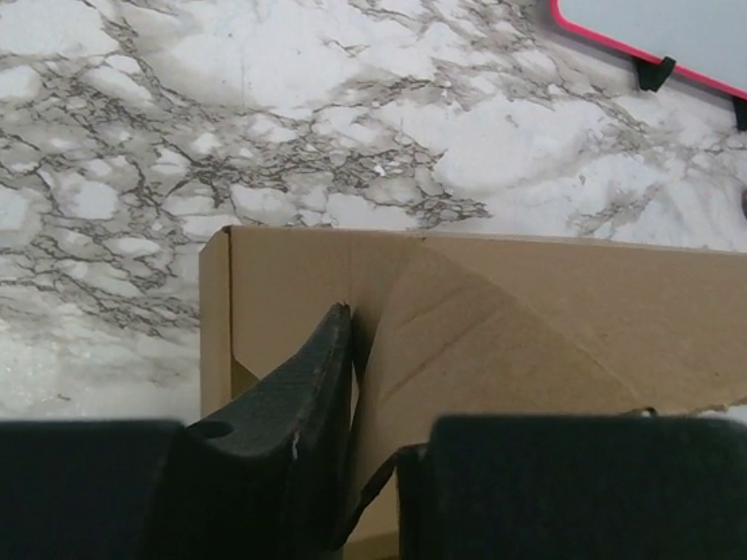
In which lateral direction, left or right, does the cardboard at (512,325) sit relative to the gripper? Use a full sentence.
The side of the gripper that the cardboard at (512,325) is on is the right.
